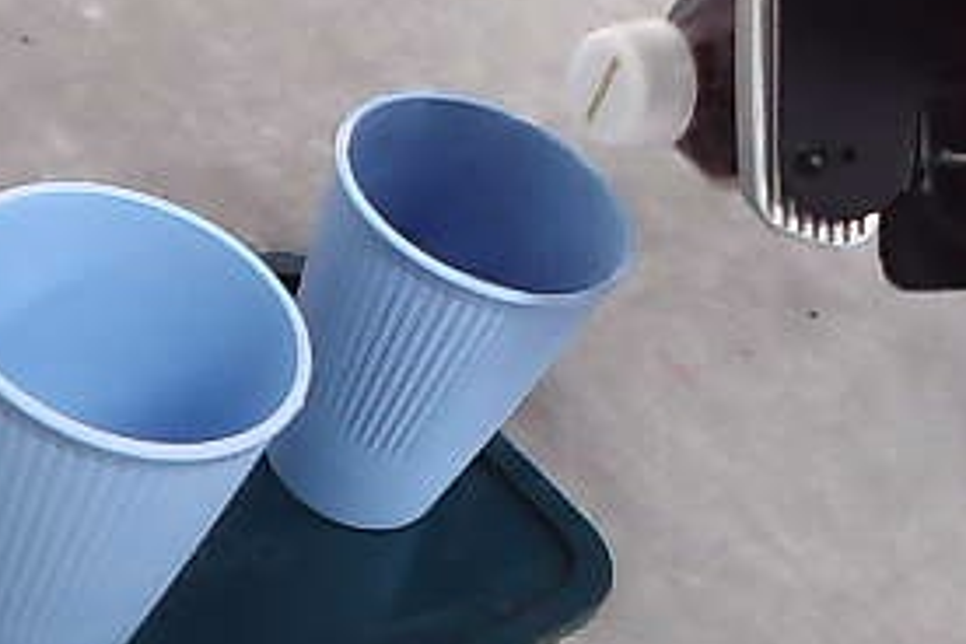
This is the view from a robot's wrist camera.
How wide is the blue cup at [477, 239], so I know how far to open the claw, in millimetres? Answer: 70 mm
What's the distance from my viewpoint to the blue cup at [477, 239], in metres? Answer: 0.460 m
